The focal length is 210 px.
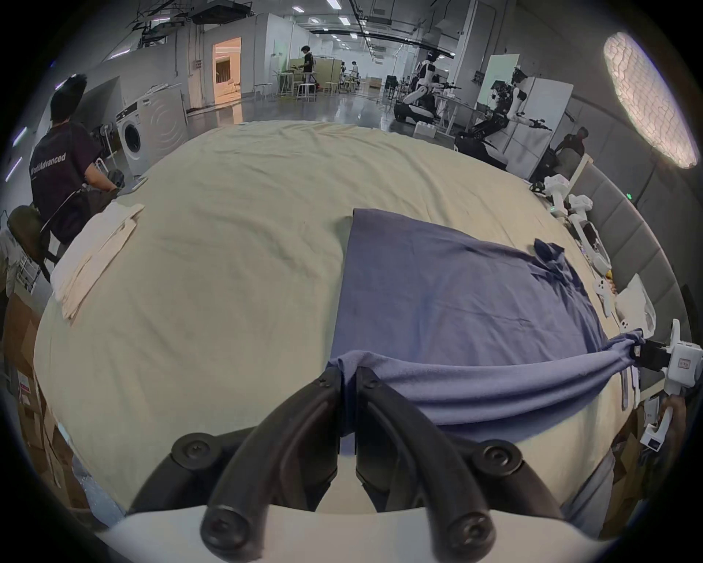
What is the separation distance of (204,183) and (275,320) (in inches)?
15.00

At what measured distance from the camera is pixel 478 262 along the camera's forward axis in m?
0.30

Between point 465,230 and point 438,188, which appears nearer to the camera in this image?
point 465,230

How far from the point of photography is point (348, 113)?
292.0 centimetres

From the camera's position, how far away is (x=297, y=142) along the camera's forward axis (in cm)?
50.7

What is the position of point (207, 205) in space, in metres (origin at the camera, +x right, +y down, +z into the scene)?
(-0.265, -0.139, 0.303)

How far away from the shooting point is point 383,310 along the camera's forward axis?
23.1cm

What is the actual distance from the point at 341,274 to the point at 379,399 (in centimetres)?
18.7

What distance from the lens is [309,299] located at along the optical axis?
0.23 metres

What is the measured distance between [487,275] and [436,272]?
0.332 feet

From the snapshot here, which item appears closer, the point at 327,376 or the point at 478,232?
the point at 327,376

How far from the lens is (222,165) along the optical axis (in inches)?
15.84

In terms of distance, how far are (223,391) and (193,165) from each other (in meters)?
0.59

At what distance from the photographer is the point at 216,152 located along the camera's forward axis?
457 millimetres

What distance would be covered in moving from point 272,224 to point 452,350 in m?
0.30

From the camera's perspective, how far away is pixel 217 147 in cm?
48.1

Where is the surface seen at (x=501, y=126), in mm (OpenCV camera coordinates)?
(1753, -1830, 1555)

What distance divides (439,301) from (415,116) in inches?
149.20

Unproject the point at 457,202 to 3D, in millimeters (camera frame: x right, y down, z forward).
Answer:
(241, -182, 412)

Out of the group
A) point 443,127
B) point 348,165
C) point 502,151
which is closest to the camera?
point 348,165

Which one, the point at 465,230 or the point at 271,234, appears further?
the point at 465,230

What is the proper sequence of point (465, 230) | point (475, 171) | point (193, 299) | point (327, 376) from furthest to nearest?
point (475, 171) > point (465, 230) > point (193, 299) > point (327, 376)

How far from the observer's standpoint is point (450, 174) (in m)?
0.51
